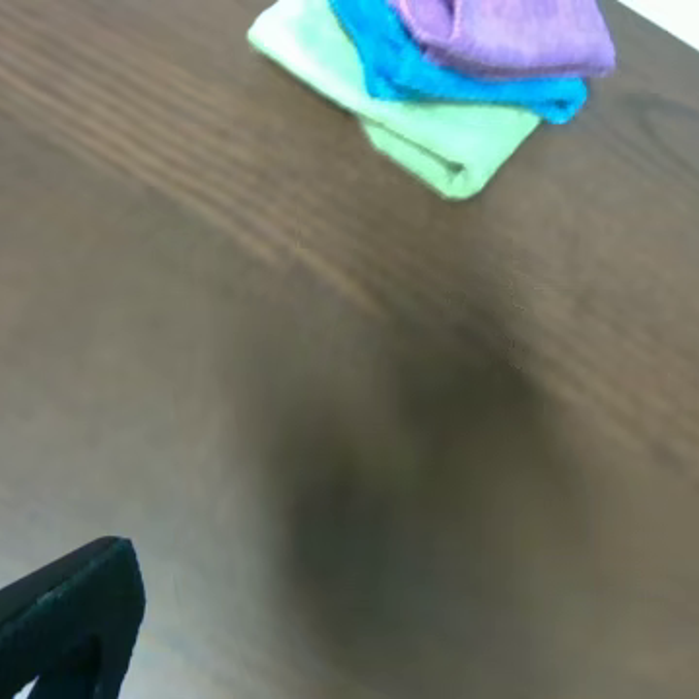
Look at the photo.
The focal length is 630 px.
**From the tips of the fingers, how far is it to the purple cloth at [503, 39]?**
12.1 inches.

